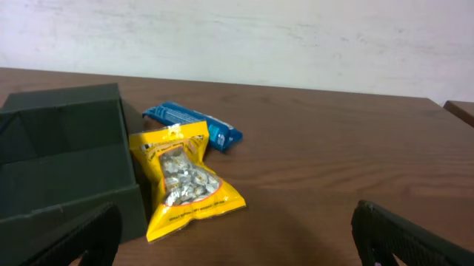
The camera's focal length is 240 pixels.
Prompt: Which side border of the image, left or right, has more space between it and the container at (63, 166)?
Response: right

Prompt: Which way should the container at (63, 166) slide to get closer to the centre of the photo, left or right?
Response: right

